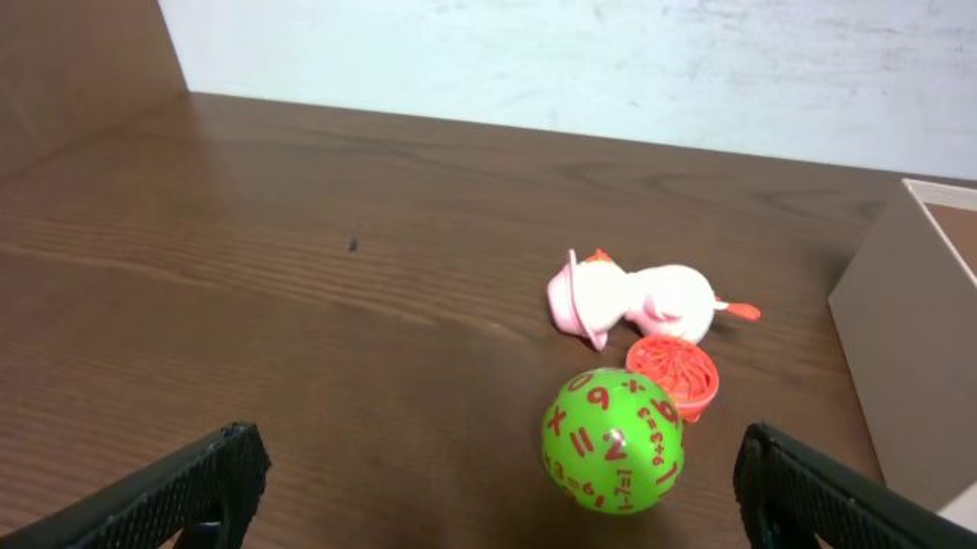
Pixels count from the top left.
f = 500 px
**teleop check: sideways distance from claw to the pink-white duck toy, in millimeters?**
Right 102 mm

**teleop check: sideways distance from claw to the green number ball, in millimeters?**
Right 51 mm

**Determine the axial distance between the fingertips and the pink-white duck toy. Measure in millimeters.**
195 mm

